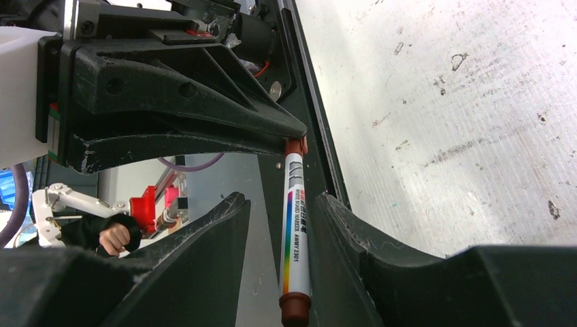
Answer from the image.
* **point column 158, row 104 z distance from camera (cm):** 13
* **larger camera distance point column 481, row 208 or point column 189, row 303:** point column 481, row 208
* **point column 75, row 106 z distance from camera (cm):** 12
